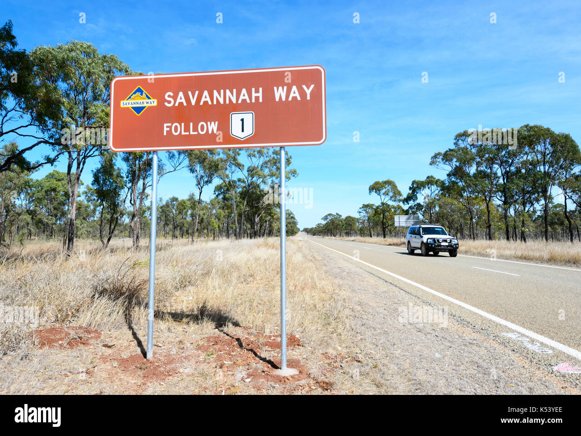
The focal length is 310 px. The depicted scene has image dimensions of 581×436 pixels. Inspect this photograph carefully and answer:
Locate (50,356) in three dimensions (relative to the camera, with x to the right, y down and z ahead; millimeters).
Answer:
(-2575, 1485, 3269)

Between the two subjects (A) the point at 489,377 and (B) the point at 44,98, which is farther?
(B) the point at 44,98

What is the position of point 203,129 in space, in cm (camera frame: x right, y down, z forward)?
(-112, -114, 394)

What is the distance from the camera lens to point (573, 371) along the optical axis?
3.08 m

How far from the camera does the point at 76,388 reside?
276 cm

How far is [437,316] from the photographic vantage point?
5.19 meters

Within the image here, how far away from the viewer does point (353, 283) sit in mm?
8615

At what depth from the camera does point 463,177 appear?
33.5m

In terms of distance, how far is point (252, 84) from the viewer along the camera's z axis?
12.7ft

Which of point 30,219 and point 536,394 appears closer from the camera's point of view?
point 536,394

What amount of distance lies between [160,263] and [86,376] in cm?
535

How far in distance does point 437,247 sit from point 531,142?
22.1 m

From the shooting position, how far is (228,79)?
395 centimetres

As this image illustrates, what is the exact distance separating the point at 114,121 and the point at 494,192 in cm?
3720

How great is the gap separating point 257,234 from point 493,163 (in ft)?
137

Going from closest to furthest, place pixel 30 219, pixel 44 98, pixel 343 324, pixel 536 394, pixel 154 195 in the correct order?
pixel 536 394 < pixel 154 195 < pixel 343 324 < pixel 44 98 < pixel 30 219

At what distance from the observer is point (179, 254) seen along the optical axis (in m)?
10.4

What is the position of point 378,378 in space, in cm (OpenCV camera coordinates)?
(86, 157, 301)

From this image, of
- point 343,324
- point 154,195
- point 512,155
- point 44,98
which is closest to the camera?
point 154,195

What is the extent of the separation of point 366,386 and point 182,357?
2.10 metres

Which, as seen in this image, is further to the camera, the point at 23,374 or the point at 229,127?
the point at 229,127

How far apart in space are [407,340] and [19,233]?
53.8 m

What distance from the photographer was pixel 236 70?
394cm
